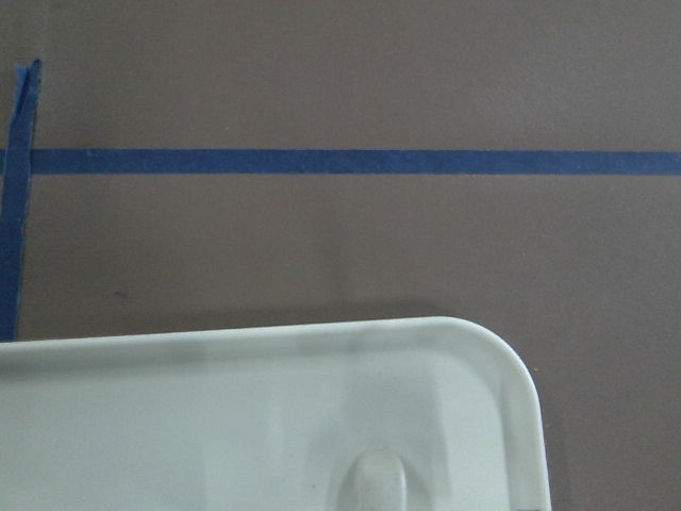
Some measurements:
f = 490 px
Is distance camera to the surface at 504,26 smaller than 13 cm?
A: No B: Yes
A: No
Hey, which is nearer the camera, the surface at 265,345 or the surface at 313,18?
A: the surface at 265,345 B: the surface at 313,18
A: the surface at 265,345
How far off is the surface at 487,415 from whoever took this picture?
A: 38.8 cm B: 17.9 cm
B: 17.9 cm
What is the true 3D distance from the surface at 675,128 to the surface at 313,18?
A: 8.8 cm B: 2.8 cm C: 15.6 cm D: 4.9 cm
C: 15.6 cm
